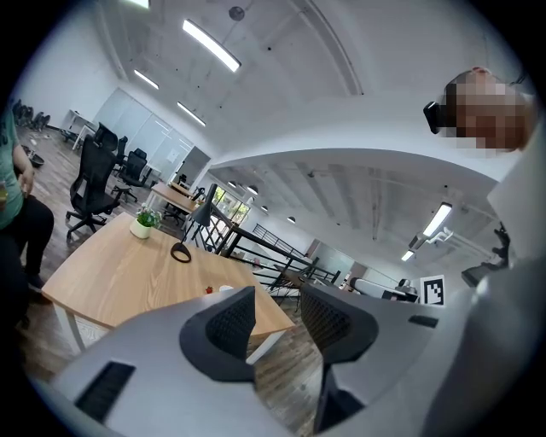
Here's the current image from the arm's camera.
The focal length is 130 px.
1. I need to know if the spot at [279, 102] is closer than 400 cm to the camera. Return a boolean.
true
2. Is the spot at [360, 172] nearer to the camera than the spot at [269, 157], or the other way round?
the spot at [269, 157]
3. How far are the spot at [357, 174] and the spot at [360, 172] from each other?
about 9 cm
4. Compared with the spot at [368, 182], is the spot at [160, 256] farther from the camera? Return a boolean.
false
5. Tell me the distance from the camera to the spot at [371, 289].
about 19 cm
6. I'm checking: the spot at [357, 174] further than 140 cm from the camera? Return a boolean.
true
7. What is the Euclidean distance between the spot at [160, 256] and the spot at [371, 289]?
about 89 cm
